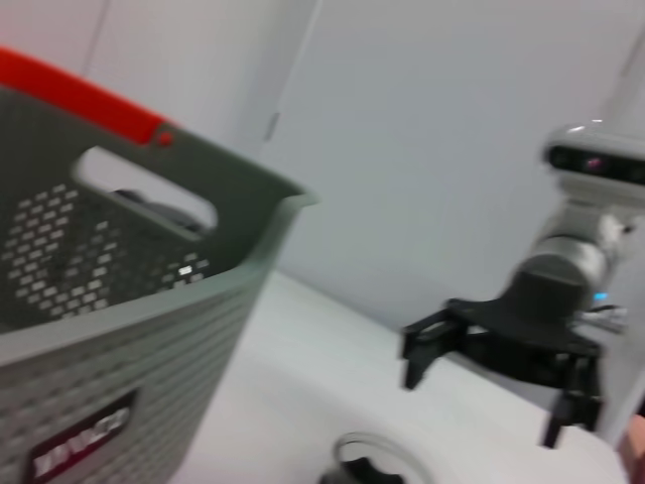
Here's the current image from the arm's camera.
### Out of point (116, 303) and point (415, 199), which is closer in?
point (116, 303)

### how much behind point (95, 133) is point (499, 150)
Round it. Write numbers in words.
thirty-seven centimetres

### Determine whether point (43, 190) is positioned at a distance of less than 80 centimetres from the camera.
yep

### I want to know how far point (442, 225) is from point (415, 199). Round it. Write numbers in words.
five centimetres

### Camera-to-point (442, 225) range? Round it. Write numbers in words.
eighty-two centimetres

